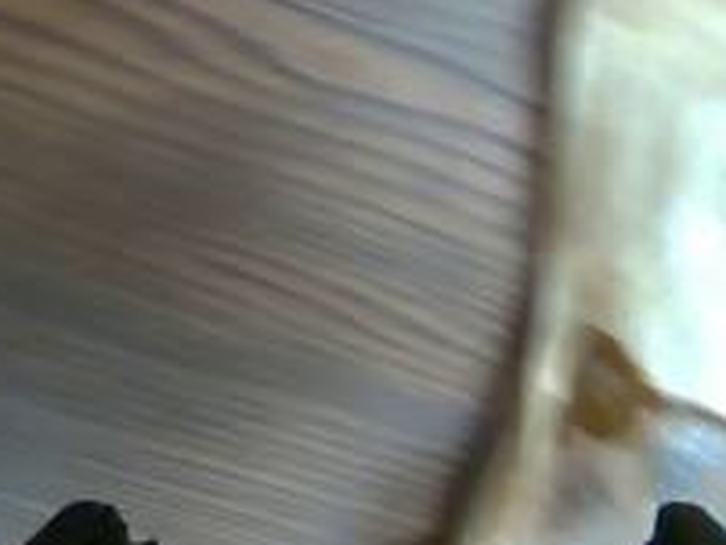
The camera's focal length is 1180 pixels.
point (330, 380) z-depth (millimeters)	261
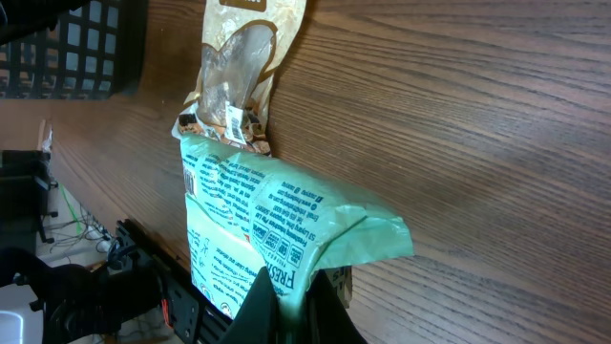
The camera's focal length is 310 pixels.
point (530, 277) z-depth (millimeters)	213
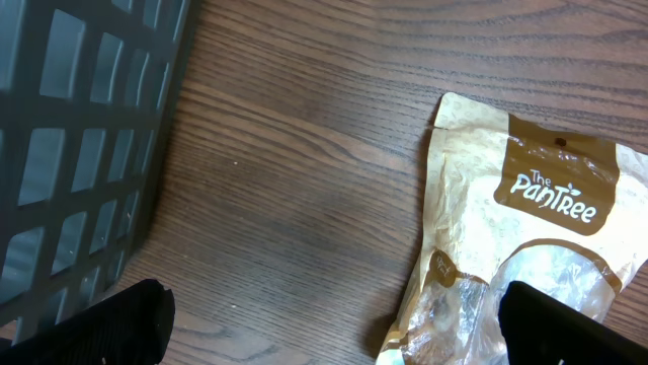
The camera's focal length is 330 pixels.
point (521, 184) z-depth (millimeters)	192
